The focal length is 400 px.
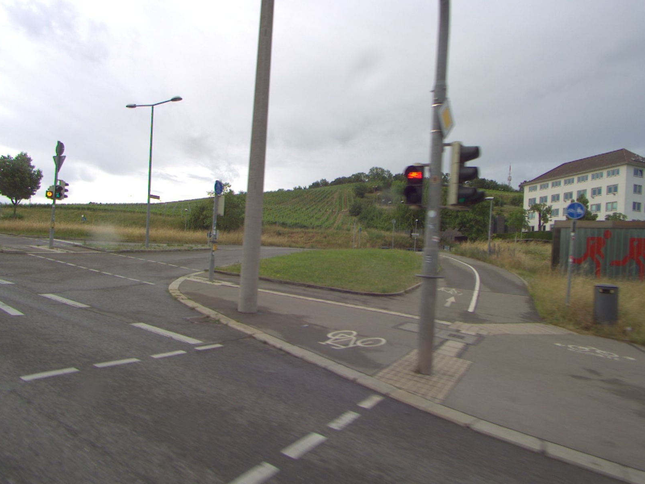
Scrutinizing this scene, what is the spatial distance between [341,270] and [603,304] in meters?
9.73

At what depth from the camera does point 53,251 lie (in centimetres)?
1711

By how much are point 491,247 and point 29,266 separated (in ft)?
80.0

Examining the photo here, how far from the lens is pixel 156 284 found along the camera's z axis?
1151cm

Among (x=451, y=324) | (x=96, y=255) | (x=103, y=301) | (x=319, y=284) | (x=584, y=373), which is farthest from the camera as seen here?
(x=96, y=255)

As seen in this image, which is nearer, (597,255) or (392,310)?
(392,310)

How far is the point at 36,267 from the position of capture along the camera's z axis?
40.7 ft

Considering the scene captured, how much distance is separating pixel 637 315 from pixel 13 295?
1395 centimetres

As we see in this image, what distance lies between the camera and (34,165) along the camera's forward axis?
107 feet

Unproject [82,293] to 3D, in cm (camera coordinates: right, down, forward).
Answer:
(-529, 110, 864)

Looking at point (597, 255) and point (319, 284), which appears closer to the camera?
point (319, 284)

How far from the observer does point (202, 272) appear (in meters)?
15.5

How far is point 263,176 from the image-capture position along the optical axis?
28.3ft

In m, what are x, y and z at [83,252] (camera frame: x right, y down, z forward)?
(-10.74, 0.46, 17.74)

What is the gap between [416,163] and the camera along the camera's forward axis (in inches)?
223

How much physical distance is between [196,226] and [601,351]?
53299 millimetres

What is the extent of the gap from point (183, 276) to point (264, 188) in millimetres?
6506

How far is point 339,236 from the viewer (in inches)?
2160

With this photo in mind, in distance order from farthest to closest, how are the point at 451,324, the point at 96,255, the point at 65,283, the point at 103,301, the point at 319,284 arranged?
the point at 96,255 → the point at 319,284 → the point at 65,283 → the point at 451,324 → the point at 103,301

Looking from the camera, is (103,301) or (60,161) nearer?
(103,301)

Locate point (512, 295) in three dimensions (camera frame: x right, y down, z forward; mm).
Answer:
(6329, 1711, 13309)

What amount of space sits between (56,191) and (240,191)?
25.3 meters

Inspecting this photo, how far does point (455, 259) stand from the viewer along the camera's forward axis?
26.8m
